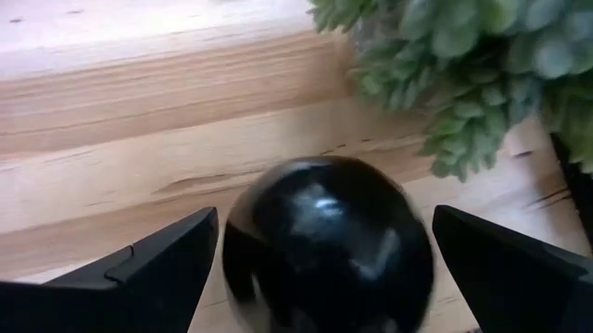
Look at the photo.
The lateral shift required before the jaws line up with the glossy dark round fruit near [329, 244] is 0.4 cm to the left.
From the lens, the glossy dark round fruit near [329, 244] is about 7.6 cm away.
